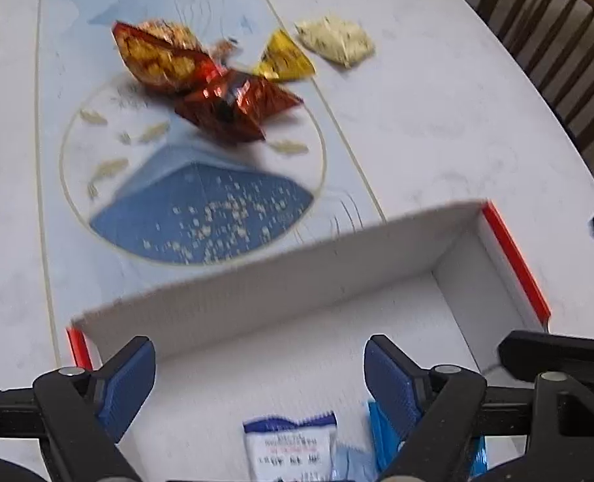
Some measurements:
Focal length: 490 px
<question>Length of the straight line joining the white box located at [286, 278] and the point at [252, 403]?</question>
<answer>About 10.1 centimetres</answer>
<question>Give the pixel coordinates of a yellow triangle pack.</question>
<answer>[286, 59]</answer>
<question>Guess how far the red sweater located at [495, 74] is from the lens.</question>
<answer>Not in the image</answer>
<question>Order the point at [311, 16] and the point at [541, 66] by distance to the camera: which is closest?</question>
<answer>The point at [311, 16]</answer>
<question>Find a pale pack. Give the pixel, then the depth in cm.</question>
<answer>[338, 40], 49.5 centimetres</answer>
<question>How far away from the viewer does the white-and-blue packet located at [289, 447] sit?</question>
<answer>About 30.8 centimetres</answer>
<question>Tell me the distance between the camera and the point at [495, 410].</question>
<answer>About 9.1 centimetres</answer>
